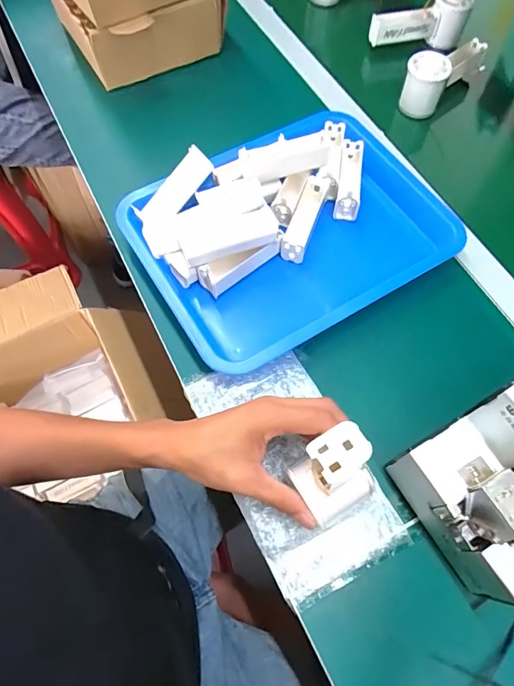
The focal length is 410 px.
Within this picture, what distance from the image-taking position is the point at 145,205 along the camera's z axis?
0.47 meters

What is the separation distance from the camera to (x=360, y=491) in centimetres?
32.5

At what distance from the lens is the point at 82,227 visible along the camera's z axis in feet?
4.44

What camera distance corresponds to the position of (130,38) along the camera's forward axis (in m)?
0.57

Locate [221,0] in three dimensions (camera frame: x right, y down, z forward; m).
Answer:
(-0.050, -0.487, 0.630)

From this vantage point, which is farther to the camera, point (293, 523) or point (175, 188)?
point (175, 188)

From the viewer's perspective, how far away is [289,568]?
0.34 m

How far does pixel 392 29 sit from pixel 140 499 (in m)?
0.80

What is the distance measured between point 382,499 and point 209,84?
26.36 inches

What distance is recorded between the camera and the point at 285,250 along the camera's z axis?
47.2 cm

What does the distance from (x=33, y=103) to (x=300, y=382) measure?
2.956 feet

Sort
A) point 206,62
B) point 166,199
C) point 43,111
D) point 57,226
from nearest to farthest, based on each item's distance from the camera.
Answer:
point 166,199 → point 206,62 → point 43,111 → point 57,226

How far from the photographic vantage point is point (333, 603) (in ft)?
1.08

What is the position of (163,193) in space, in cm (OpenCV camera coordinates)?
(-10.4, -16.5, 47.8)

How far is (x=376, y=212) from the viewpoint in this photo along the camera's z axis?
51.1cm

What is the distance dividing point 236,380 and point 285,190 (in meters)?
0.24

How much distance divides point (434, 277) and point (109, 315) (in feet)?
2.18

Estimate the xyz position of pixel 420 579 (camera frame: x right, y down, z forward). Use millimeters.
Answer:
(141, 205, 335)

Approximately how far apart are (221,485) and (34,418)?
0.640 ft

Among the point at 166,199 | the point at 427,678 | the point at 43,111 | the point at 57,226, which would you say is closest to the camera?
the point at 427,678

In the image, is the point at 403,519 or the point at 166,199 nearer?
the point at 403,519

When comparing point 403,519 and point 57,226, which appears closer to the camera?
point 403,519

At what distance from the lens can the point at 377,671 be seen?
31.3 centimetres
